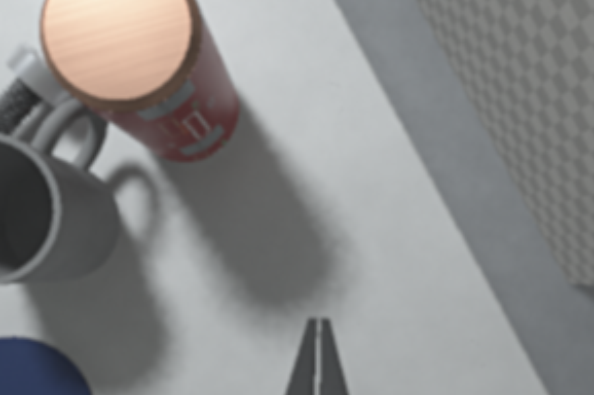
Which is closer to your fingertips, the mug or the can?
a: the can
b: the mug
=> a
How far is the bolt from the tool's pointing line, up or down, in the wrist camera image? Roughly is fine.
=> up by 2 centimetres
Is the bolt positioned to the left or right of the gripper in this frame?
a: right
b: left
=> b
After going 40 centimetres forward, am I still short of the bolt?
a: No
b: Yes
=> a
